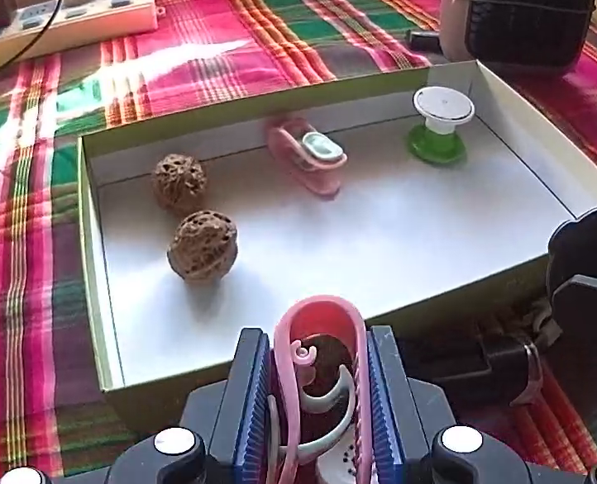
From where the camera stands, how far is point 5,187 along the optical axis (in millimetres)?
262

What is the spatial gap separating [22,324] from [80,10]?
0.302 meters

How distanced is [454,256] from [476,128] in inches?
4.25

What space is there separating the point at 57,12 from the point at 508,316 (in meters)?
0.421

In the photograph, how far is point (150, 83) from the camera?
33.4 cm

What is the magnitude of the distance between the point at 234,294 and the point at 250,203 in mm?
56

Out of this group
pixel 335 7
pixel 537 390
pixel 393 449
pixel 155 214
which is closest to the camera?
pixel 393 449

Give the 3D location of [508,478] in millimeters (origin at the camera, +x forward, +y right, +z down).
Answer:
(68, 32, 37)

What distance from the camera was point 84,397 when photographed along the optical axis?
0.181 m

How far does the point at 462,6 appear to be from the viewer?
30.8 cm

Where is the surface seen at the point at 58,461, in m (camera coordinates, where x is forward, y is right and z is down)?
(0.164, -0.090, 0.083)

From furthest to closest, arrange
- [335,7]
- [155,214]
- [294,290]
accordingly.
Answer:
[335,7], [155,214], [294,290]

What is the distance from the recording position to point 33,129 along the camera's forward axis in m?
0.301

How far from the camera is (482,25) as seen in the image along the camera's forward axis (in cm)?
31.3

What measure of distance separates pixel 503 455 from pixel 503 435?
0.115 m

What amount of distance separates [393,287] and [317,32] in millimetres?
260

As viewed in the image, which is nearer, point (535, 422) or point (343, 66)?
point (535, 422)

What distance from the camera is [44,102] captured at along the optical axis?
1.061ft

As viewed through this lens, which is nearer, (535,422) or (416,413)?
(416,413)

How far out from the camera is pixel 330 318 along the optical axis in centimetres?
11.9

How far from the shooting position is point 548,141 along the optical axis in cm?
25.2

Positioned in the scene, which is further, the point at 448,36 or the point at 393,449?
the point at 448,36

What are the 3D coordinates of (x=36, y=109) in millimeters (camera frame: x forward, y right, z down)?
(318, -186, -91)
